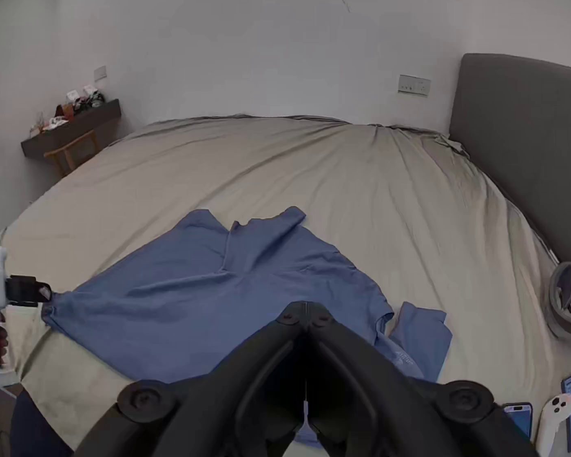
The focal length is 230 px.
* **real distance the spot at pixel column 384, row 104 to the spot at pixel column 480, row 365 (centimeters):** 124.0
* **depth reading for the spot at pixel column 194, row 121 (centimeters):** 125.3
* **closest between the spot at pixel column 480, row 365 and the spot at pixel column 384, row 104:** spot at pixel column 480, row 365
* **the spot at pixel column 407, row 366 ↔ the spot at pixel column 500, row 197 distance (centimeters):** 70.8
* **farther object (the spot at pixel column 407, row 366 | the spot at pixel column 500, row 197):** spot at pixel column 500, row 197
